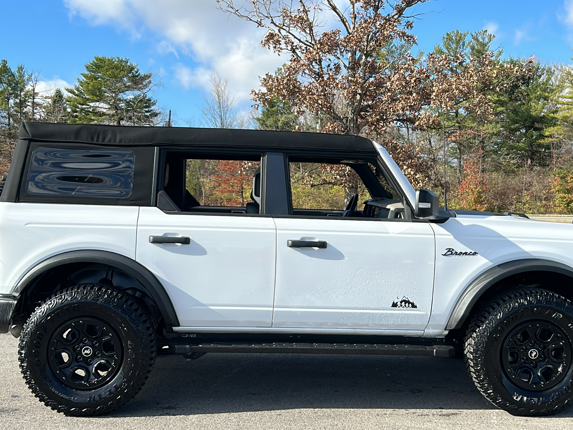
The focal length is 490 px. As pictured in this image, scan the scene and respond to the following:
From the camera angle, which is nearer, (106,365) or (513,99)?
(106,365)

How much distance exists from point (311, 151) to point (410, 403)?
201cm

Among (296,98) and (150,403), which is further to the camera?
(296,98)

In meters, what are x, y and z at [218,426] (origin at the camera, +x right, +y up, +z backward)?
(-0.44, -1.37, -3.18)

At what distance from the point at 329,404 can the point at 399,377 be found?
0.91 metres

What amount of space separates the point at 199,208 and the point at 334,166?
1.44 m

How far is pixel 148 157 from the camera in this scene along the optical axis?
3568 mm

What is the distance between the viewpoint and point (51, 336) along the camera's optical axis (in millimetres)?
3364

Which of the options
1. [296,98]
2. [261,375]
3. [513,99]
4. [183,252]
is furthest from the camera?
[513,99]

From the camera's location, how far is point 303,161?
13.3 feet

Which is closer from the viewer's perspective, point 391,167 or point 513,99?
point 391,167

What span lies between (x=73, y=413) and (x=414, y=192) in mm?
2775

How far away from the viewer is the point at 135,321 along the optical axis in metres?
3.34

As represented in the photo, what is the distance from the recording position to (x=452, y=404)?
3590 millimetres

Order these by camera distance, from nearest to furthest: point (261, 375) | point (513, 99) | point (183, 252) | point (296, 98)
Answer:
1. point (183, 252)
2. point (261, 375)
3. point (296, 98)
4. point (513, 99)

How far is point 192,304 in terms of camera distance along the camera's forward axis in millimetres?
3416

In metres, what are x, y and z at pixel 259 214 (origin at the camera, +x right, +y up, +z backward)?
(-0.20, 0.01, -3.58)

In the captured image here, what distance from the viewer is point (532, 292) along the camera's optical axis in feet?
11.2

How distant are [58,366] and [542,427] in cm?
327

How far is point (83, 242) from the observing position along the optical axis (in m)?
3.40

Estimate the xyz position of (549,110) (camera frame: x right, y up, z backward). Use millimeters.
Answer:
(22187, 8808, -40551)

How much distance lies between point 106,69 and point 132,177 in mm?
46730

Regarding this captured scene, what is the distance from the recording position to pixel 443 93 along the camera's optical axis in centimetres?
917
